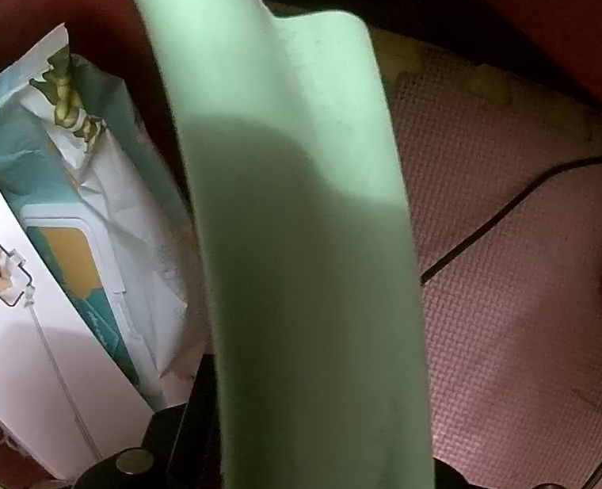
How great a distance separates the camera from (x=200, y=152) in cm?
5.1

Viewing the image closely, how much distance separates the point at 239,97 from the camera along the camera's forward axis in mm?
51

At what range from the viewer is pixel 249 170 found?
2.04 inches

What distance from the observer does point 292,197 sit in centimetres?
5.3

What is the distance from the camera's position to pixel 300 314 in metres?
0.053

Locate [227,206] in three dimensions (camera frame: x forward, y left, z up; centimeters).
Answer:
(5.1, 0.8, 0.4)

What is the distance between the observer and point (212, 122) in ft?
0.167

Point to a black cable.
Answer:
(526, 192)

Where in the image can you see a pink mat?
(527,283)

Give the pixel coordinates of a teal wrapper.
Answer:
(83, 204)

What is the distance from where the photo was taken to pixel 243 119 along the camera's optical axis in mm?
51

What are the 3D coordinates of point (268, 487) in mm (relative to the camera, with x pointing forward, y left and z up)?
(51, 3, -28)

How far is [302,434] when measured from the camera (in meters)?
0.052
